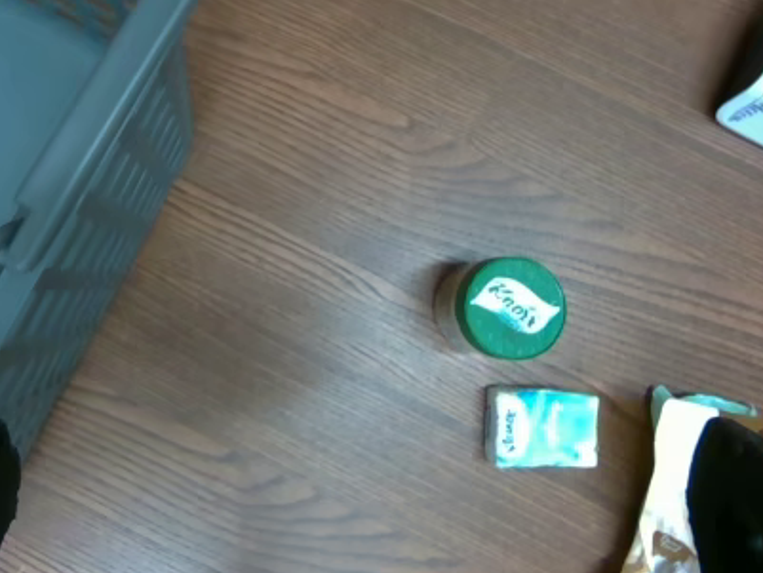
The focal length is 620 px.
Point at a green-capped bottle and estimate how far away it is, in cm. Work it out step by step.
Position in the image: (499, 299)
Edges: (500, 259), (500, 356)
Apparent size = 356 − 259 = 97 px
Real size ≈ 6.1 cm
Depth = focal length × real size / apparent size = 620 × 6.1 / 97 = 39.0 cm
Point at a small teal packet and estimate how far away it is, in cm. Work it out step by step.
Position in the image: (541, 423)
Edges: (486, 427), (596, 427)
Apparent size = 596 − 486 = 110 px
Real size ≈ 7.8 cm
Depth = focal length × real size / apparent size = 620 × 7.8 / 110 = 44.0 cm
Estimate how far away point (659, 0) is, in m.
0.507
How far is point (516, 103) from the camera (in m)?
0.491
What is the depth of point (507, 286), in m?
0.389
